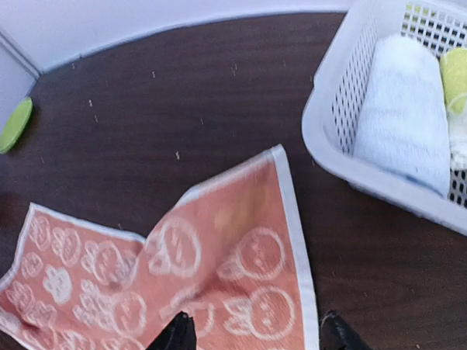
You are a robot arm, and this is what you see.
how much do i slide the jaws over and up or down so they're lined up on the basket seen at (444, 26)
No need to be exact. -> Right by 0.22m / up by 0.17m.
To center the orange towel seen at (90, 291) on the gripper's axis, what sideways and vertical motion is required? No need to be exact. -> Left by 0.20m / down by 0.14m.
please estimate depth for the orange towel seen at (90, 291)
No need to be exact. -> 0.27m.
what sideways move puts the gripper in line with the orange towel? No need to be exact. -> Left by 0.20m.
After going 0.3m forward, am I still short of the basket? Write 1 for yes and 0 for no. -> 0
